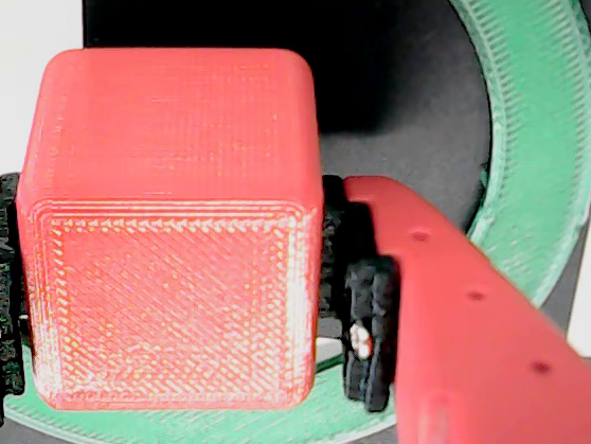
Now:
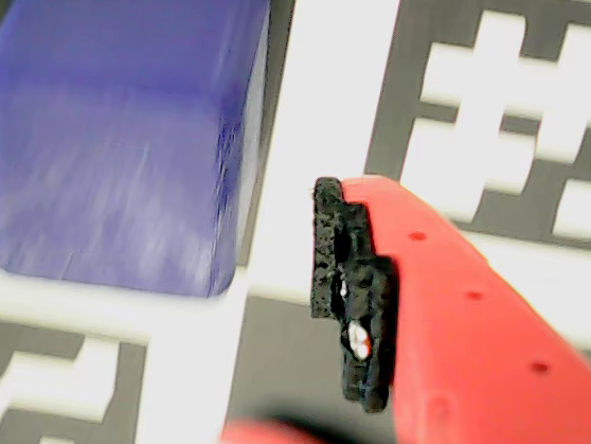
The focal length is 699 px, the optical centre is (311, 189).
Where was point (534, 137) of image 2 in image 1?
out of view
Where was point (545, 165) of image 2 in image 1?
out of view
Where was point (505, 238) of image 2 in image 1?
out of view
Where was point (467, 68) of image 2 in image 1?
out of view
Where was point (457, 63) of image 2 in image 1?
out of view
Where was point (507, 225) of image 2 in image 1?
out of view
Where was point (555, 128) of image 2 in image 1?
out of view
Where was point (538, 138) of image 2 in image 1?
out of view
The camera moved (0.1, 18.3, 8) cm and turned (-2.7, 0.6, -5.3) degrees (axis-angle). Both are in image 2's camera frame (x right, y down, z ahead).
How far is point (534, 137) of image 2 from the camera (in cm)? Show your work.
Match in image 1: out of view, so can't triangulate
Depth ~ 7.0 cm
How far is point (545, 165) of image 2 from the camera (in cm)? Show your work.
Match in image 1: out of view, so can't triangulate
Depth ~ 7.1 cm
